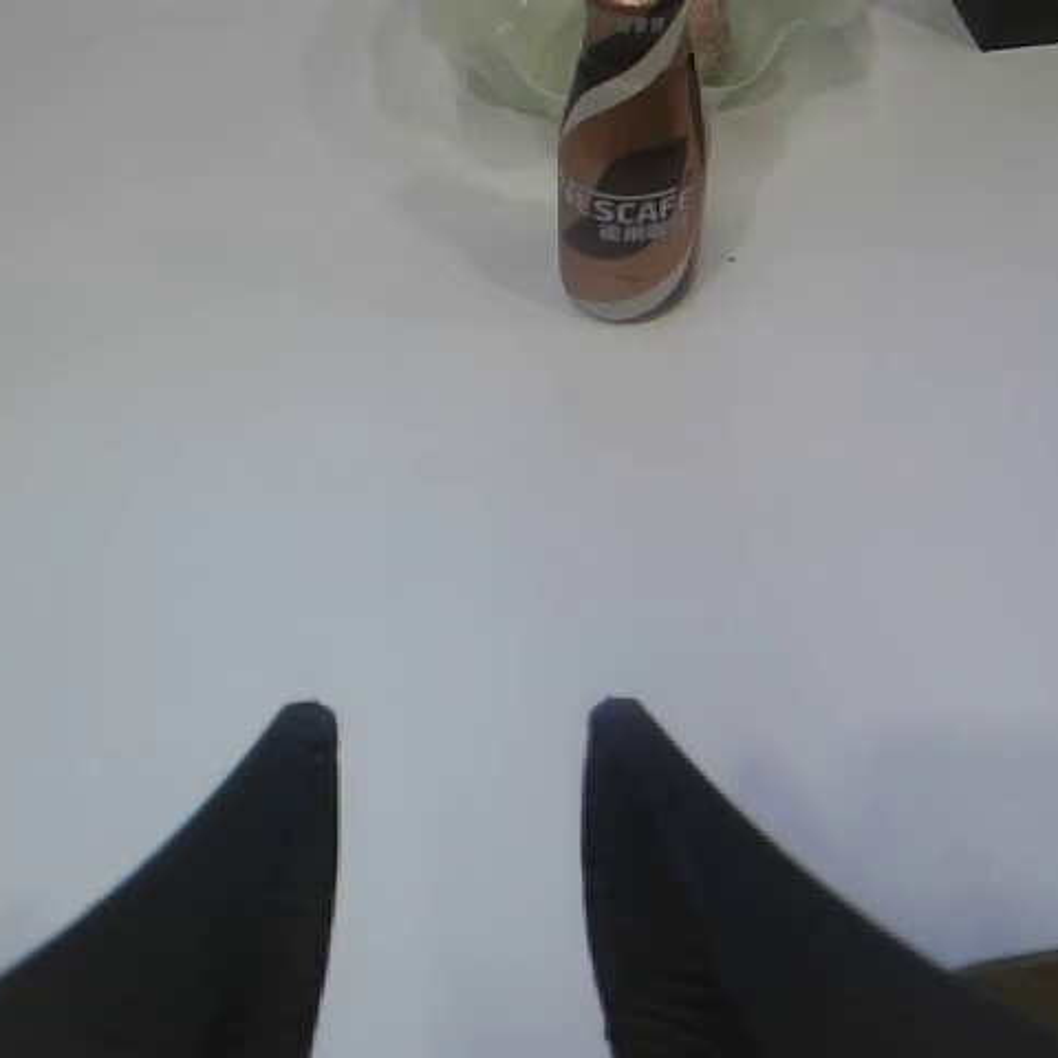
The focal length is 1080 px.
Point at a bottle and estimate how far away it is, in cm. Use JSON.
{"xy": [631, 155], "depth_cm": 38.9}
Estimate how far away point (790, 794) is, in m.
0.331
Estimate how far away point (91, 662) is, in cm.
38.5
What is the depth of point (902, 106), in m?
0.518
